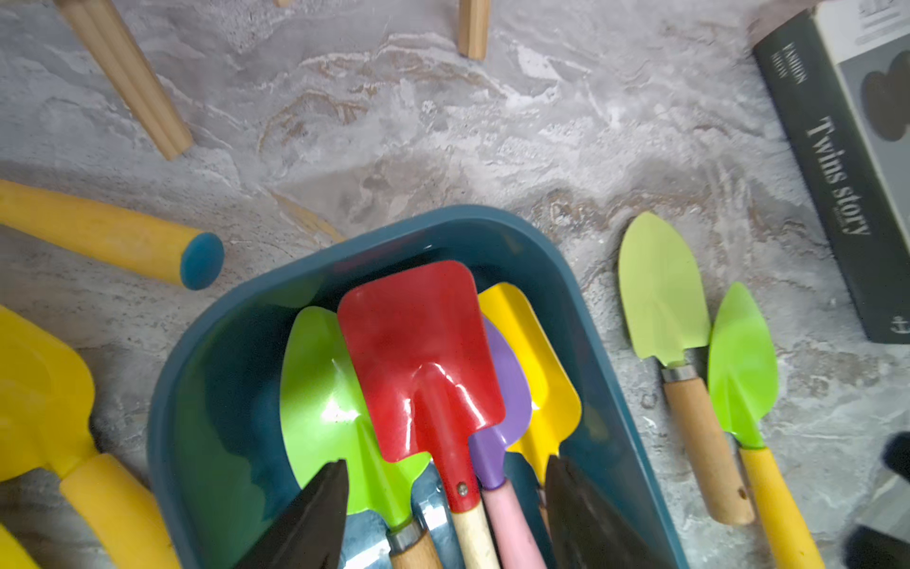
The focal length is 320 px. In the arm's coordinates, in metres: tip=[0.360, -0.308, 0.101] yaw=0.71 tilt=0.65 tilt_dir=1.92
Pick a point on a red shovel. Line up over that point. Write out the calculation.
Red shovel: pixel (419, 359)
Where the gripper would land: (412, 416)
Gap right in the image ≈ 0.002 m
Gap up in the image ≈ 0.027 m
Image right, in the arm's axes = (cos(yaw), sin(yaw)) = (cos(0.71), sin(0.71)) = (0.758, 0.652)
Image up, in the arm's axes = (-sin(yaw), cos(yaw)) = (-0.652, 0.758)
Move = gap right × image right + gap up × image up = 0.002 × (0.758, 0.652) + 0.027 × (-0.652, 0.758) = (-0.016, 0.022) m
Target = tip + move = (0.360, -0.308) + (-0.016, 0.022) = (0.344, -0.286) m
Length of the move = √((-0.016)² + 0.022²) = 0.027 m
Already lined up (within 0.02 m)? 0.027 ≥ 0.02, so no
